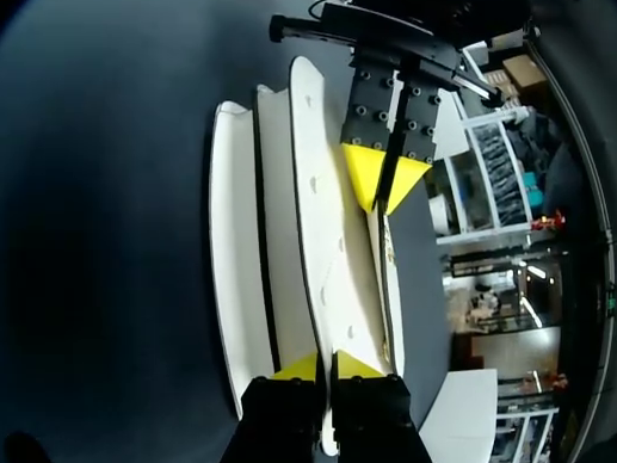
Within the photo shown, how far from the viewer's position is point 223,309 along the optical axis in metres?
0.120

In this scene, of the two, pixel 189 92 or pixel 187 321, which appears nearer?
pixel 187 321

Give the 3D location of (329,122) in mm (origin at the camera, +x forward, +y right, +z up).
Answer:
(144, 12, 67)

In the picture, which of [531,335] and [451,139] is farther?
[531,335]

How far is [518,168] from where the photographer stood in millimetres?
1766

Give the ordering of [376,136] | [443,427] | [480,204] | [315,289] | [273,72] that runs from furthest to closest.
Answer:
[480,204] > [443,427] > [273,72] > [376,136] > [315,289]

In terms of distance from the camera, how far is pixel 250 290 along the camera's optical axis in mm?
126

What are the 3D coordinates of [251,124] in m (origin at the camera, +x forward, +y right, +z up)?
(0.149, -0.037, 0.069)

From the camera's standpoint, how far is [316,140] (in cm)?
12.7

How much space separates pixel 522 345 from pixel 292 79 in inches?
164.61

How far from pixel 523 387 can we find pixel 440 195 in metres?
2.263

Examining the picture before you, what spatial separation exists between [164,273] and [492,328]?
4.149m

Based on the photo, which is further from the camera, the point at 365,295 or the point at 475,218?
the point at 475,218

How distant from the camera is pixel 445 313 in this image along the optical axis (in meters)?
0.577

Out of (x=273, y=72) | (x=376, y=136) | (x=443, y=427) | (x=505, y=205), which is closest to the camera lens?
(x=376, y=136)

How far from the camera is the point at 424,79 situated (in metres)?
0.123

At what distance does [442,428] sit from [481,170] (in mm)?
2485

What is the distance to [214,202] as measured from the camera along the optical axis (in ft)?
0.433

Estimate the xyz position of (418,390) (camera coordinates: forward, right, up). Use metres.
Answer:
(0.334, 0.183, -0.265)

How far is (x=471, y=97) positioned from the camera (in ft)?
7.199

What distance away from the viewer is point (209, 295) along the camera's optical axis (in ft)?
0.400

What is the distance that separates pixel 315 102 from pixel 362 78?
0.101 ft
